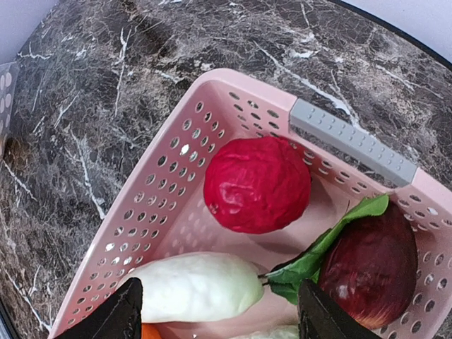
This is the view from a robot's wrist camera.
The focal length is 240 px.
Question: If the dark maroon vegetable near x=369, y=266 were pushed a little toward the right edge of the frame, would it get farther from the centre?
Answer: yes

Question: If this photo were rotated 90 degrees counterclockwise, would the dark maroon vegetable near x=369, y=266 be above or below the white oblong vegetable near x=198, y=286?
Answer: above

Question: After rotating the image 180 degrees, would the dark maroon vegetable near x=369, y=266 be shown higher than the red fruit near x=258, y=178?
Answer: yes

